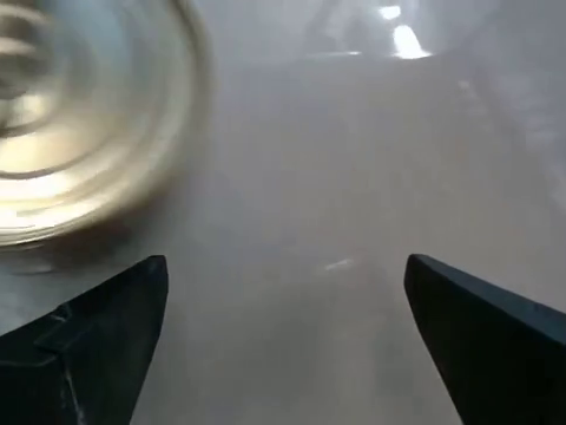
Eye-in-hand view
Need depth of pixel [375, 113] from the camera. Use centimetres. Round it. Close to 18 cm.
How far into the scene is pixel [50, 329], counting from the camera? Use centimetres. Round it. Around 6 cm.
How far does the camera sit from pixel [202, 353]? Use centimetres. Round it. About 12 cm from the camera.
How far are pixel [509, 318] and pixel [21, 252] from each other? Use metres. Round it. Around 0.12 m.
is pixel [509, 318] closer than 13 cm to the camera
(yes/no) yes
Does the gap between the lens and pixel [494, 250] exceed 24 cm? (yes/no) no
